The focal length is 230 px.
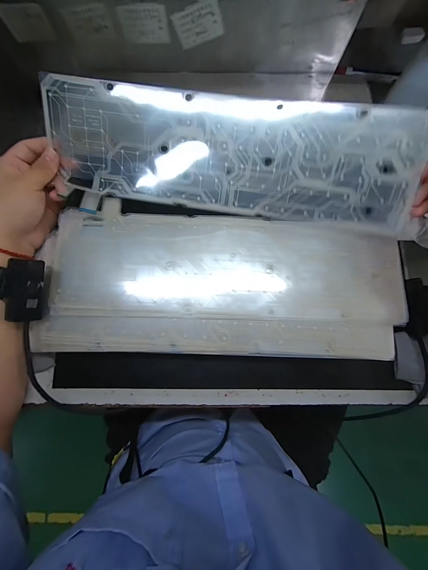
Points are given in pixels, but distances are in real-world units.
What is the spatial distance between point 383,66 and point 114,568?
754mm

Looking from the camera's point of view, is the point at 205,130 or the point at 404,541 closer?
the point at 205,130

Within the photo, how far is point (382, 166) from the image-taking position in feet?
0.83

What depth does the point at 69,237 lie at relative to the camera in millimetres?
305

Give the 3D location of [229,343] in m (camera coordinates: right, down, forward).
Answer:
(0.018, 0.069, 0.280)

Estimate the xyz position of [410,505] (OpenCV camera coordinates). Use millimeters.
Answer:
(341, 381, 406)

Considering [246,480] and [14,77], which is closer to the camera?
[246,480]

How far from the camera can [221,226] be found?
0.30 meters

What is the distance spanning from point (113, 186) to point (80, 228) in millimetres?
70

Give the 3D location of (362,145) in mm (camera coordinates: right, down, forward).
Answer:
(159, -150, 252)

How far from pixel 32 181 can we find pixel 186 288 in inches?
8.71

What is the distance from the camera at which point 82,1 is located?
0.28m

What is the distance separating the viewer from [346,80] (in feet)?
1.16

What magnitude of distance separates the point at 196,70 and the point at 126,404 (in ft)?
1.61

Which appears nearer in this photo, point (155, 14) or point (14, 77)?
point (155, 14)

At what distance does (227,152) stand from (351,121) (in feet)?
0.43

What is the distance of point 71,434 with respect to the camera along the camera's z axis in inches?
20.83

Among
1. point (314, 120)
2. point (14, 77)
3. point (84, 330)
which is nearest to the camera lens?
point (314, 120)

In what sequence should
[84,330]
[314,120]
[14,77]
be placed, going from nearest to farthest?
[314,120]
[84,330]
[14,77]

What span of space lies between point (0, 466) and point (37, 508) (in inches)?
13.06

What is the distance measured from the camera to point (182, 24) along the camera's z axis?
296mm

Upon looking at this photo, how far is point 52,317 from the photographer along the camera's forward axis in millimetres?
286

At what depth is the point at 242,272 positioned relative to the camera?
29.1 cm
